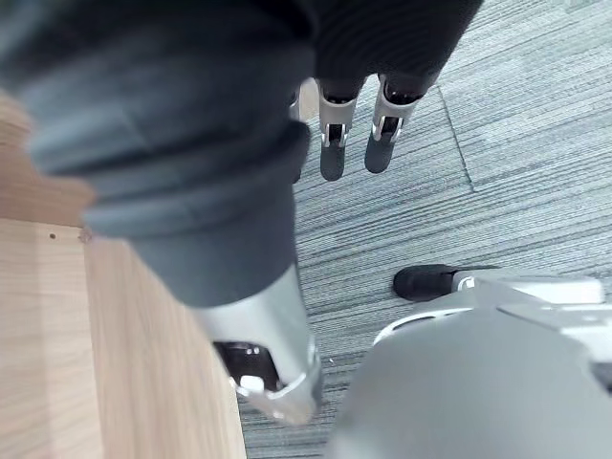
- Tell me the distance from the camera to the spot at (507, 231). Use millimetres. Number only.
= 527
- does the spot at (557, 401) sit further than 48 millimeters away from the lens
(Y/N)
= Y.
- Could you tell me how far apart the spot at (357, 388) and the spot at (513, 67) really are, in millimetres? Number only.
= 699
- Find the difference in distance from the camera, the spot at (513, 67) versus the spot at (280, 295). Use millimetres. Number only.
= 485
- depth of the spot at (385, 98)
Use millimetres. Number only.
= 124
- What's the range from the camera to the spot at (357, 388), in millimetres? Number only.
= 114
- In this picture, how far from the camera is the spot at (312, 246), in millimetres? Number only.
= 652
